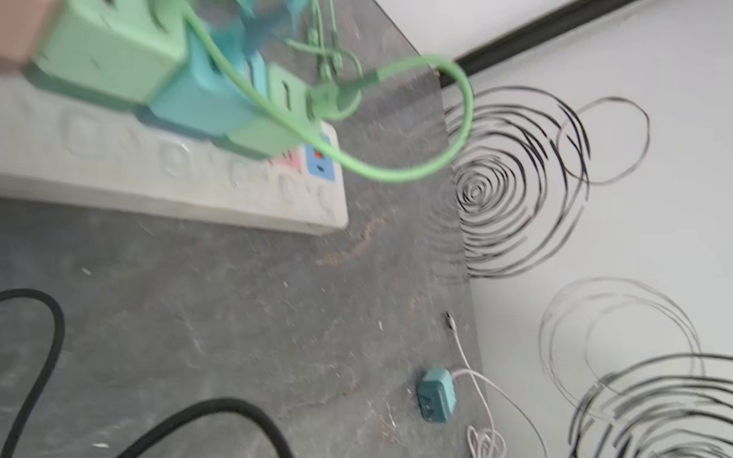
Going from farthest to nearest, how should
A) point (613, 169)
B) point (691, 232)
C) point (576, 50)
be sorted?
point (576, 50)
point (613, 169)
point (691, 232)

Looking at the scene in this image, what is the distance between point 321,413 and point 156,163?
20.2cm

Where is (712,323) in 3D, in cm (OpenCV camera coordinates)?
(45.8, 12.5, 60.1)

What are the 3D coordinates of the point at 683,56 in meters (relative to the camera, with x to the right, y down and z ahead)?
(0.436, -0.220, 0.665)

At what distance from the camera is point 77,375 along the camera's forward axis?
14.4 centimetres

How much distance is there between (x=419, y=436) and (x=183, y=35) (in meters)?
0.406

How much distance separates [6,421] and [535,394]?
0.721 m

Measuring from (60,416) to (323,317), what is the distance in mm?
196

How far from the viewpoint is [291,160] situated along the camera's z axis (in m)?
0.264

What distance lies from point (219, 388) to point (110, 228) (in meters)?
0.101

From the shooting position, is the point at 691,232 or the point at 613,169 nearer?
the point at 691,232

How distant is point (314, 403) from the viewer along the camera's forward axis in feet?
0.903

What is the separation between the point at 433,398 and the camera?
0.423m

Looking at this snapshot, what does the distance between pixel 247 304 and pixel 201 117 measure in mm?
114

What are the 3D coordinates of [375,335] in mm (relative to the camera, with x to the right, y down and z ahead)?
(7, 98, 376)

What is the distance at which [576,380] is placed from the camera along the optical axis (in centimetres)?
65.9

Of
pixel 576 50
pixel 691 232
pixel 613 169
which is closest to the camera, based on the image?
pixel 691 232

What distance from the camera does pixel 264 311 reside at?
0.250m

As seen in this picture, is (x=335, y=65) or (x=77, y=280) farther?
(x=335, y=65)

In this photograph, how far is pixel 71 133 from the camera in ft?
0.454

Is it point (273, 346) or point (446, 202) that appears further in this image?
point (446, 202)

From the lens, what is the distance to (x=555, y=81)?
73.8 cm

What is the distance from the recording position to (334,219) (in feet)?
0.969
